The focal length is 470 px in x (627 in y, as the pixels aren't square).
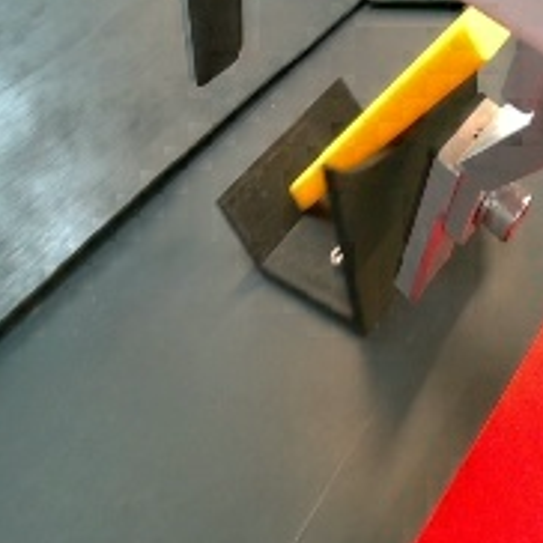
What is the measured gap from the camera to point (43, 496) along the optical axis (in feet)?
0.78

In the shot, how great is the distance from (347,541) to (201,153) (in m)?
0.29

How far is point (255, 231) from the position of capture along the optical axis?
0.28 m

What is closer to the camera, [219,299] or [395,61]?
[219,299]

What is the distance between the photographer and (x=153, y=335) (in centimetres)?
28.6

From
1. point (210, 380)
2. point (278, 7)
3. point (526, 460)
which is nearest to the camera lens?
point (526, 460)

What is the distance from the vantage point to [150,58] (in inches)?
16.31

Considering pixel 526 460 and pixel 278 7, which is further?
pixel 278 7

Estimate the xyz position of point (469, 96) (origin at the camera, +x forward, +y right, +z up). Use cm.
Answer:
(25.6, 11.1, 7.3)

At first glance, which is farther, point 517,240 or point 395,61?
point 395,61

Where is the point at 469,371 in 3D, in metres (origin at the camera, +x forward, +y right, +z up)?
(0.205, 0.087, -0.033)

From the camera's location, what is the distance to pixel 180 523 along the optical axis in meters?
0.21

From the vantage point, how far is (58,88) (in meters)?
0.39

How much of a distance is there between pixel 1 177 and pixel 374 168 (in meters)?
0.29

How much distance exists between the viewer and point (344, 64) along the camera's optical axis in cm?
43.1

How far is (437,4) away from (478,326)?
0.32m

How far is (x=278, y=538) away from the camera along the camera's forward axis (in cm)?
18.8

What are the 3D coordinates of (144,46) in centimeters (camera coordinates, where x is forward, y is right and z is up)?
(41.5, -11.4, 15.3)

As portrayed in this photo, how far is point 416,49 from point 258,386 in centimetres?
28.7

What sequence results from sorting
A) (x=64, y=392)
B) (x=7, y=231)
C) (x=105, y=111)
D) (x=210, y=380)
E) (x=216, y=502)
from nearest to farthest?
(x=216, y=502), (x=210, y=380), (x=64, y=392), (x=7, y=231), (x=105, y=111)

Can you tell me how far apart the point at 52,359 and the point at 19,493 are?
75mm

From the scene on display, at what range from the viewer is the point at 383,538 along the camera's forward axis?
0.18 meters

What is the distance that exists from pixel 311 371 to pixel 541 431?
0.12m
